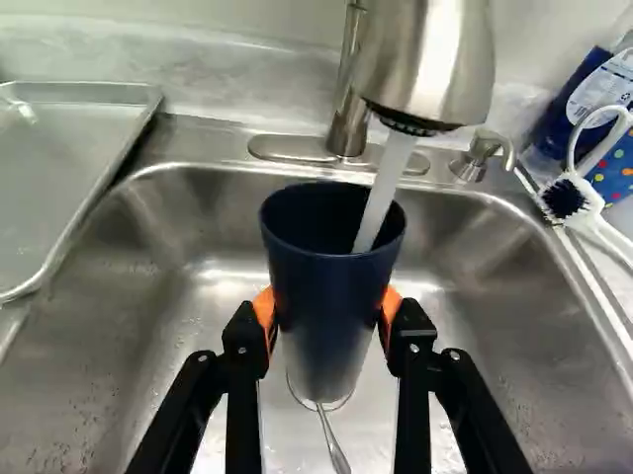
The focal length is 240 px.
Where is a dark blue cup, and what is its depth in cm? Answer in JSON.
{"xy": [328, 288], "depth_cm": 10.9}
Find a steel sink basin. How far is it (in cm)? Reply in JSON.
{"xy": [163, 261], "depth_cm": 33.2}
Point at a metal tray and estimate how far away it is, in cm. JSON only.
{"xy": [69, 133], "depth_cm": 28.6}
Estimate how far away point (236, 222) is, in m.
0.353
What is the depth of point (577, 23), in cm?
28.8
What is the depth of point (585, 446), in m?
0.232
